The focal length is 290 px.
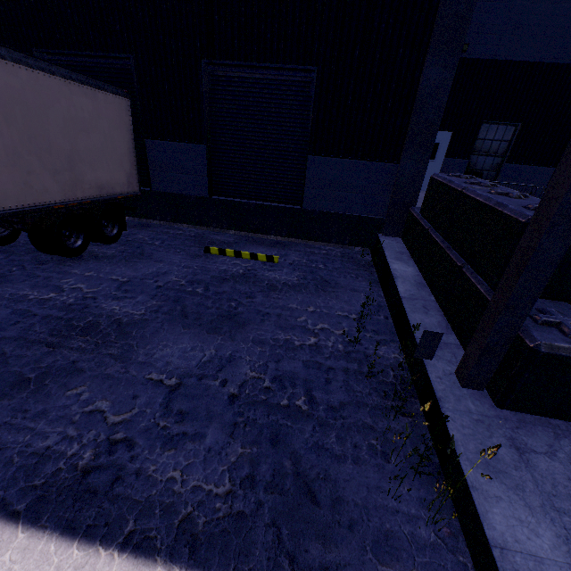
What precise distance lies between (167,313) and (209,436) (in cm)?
274

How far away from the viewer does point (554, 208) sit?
2.48m

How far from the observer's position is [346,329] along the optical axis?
17.3ft

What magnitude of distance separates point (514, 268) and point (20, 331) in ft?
21.8

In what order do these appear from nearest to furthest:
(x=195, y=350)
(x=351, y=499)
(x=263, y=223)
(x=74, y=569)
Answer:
(x=74, y=569) < (x=351, y=499) < (x=195, y=350) < (x=263, y=223)

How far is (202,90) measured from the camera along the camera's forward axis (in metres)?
7.75

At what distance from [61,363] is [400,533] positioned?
441cm

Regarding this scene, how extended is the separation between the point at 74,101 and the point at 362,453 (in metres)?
8.81

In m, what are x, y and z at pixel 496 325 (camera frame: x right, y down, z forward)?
(2.26, 0.42, 3.05)

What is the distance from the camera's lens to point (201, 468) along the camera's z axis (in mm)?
2789

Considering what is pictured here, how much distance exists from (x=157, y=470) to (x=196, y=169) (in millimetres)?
8188

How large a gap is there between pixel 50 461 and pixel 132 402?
0.85 metres

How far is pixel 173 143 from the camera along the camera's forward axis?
852 centimetres

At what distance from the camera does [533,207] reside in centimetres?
349

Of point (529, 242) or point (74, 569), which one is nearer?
point (74, 569)

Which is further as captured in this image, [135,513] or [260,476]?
[260,476]

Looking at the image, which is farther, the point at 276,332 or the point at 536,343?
the point at 276,332

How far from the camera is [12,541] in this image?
2.18 meters

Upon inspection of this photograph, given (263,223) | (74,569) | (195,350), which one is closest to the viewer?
(74,569)

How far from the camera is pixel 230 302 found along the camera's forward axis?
5.78m

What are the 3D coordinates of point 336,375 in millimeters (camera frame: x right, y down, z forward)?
(745, 1303, 4148)

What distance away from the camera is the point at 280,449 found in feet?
9.99

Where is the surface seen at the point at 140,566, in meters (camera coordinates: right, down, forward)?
(-1.08, 2.08, 2.12)
